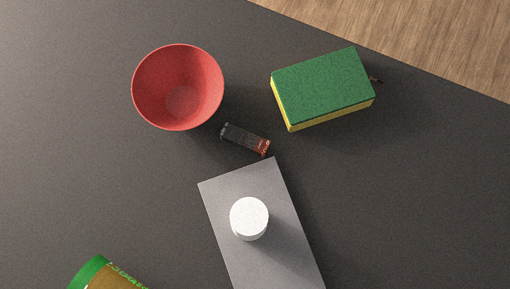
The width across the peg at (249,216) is 0.04 metres.
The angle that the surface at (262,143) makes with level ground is 0°.
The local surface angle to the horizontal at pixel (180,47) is 72°.
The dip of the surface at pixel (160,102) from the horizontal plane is 50°.
